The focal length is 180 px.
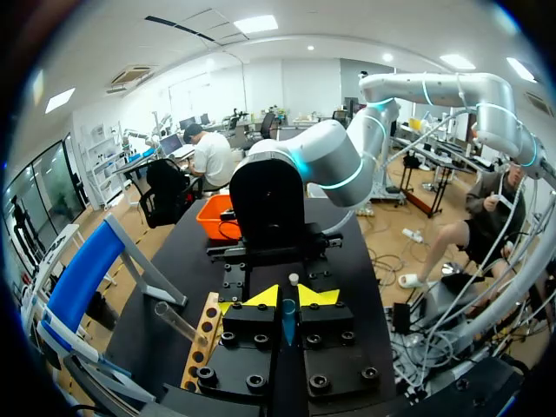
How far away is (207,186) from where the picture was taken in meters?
1.746

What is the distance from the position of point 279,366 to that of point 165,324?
0.945 ft

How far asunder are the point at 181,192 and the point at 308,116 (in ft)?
9.934

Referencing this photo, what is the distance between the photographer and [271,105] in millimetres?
4312

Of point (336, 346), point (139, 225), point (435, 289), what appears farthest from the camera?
point (139, 225)

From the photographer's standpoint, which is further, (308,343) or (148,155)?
(148,155)

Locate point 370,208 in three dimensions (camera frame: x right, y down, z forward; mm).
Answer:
(963, -111, 1981)

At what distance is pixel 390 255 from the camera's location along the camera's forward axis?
141.5 centimetres

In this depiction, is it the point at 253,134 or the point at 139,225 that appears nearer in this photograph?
the point at 139,225

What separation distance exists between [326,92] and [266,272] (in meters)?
5.123

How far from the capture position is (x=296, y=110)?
4.384m

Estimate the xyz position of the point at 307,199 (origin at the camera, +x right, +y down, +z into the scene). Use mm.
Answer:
(82, -75, 750)

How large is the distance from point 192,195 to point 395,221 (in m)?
2.012

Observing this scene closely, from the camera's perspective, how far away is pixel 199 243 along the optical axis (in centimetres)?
55.8

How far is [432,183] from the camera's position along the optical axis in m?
2.423

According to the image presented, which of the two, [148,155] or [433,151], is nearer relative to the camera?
[433,151]

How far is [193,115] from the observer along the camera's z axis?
4511 mm

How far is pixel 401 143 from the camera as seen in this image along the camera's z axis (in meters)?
1.940

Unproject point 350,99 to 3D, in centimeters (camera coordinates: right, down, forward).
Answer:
(172.8, -322.3, 406.6)

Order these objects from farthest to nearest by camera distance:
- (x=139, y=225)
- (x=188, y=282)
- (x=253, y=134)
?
1. (x=253, y=134)
2. (x=139, y=225)
3. (x=188, y=282)

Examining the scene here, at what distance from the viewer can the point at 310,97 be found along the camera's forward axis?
415.2 cm

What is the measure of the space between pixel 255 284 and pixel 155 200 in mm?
1237

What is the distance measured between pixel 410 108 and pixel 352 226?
19.094 ft
